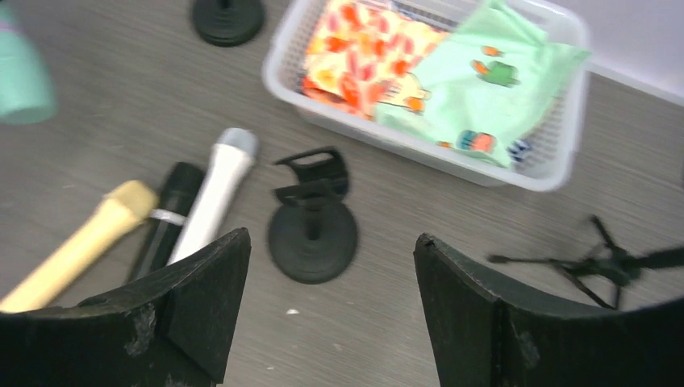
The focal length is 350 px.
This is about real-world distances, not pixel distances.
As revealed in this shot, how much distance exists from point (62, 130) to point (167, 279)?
48.6 centimetres

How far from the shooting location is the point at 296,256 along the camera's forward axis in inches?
15.97

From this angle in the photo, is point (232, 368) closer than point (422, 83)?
Yes

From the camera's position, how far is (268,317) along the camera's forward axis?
397mm

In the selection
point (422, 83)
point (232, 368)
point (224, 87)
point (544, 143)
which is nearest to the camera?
point (232, 368)

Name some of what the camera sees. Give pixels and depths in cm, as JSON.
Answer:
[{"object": "white plastic basket", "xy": [565, 153], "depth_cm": 37.3}]

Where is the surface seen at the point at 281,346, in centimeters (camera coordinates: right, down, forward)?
(-6.3, 16.6, 38.9)

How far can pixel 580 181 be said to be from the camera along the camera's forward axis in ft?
1.585

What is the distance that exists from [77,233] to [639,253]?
0.689 meters

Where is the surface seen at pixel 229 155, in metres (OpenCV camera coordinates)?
(-0.127, -0.050, 0.408)

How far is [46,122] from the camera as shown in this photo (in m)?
0.450

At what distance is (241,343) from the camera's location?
0.386 metres

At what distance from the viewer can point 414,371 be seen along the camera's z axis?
39.1cm

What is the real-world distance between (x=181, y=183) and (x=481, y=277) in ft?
1.237

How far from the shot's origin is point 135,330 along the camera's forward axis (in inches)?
2.64

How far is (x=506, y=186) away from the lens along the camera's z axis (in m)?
0.472

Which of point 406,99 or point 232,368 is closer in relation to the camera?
point 232,368

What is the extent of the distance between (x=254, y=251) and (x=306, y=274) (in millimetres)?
70
